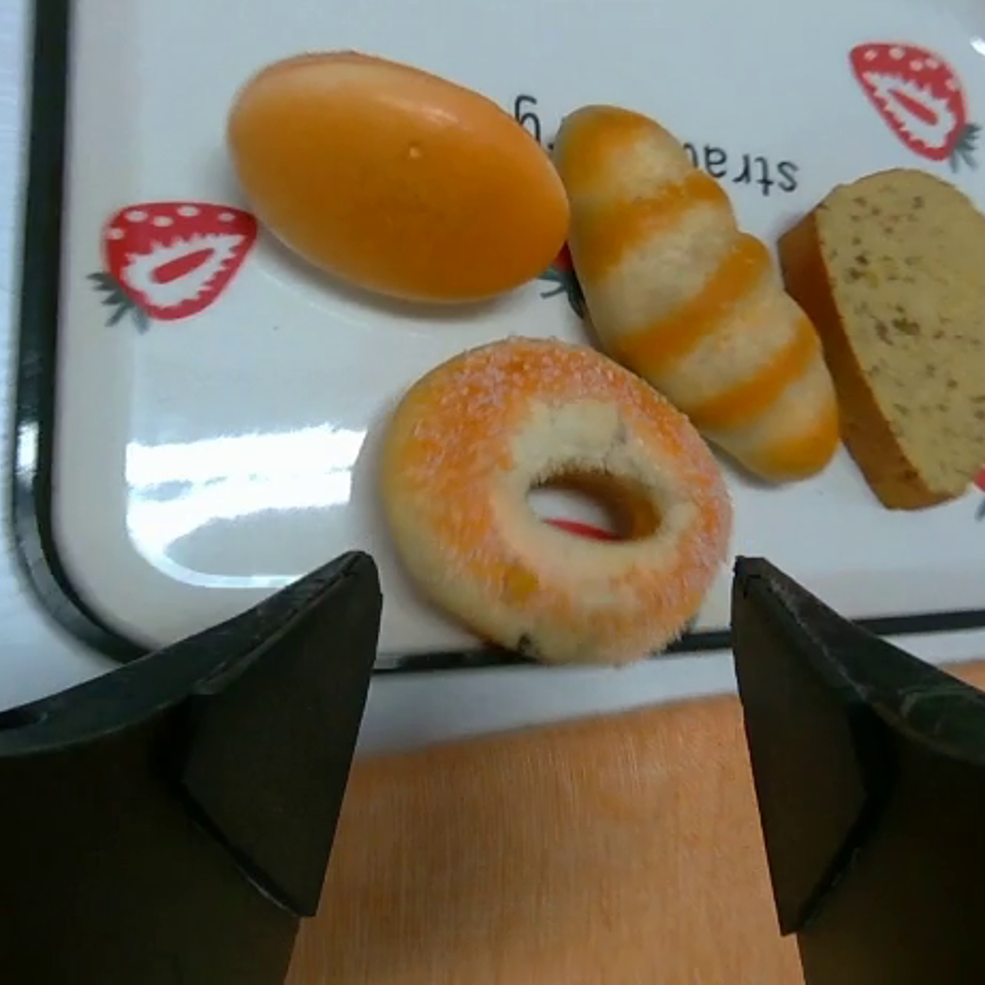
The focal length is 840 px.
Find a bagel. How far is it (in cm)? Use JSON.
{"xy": [516, 417], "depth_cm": 20.7}
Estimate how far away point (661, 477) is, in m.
0.22
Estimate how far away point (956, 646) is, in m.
0.30
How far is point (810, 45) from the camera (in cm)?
30.9
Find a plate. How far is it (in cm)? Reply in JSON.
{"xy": [210, 387], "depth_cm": 21.2}
